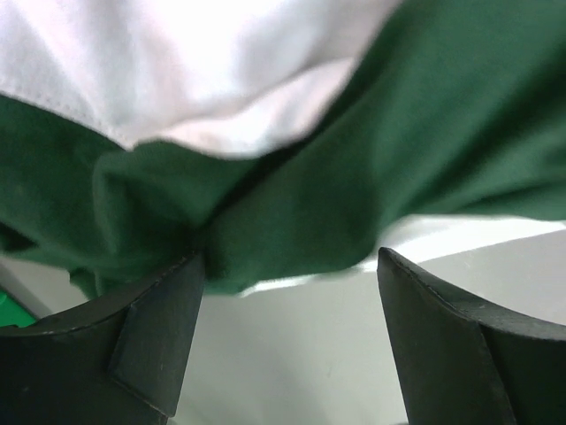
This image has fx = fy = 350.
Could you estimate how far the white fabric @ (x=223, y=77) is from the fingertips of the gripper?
0.08 m
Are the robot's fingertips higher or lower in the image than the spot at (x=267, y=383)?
higher
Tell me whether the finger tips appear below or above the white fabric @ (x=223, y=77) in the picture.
below
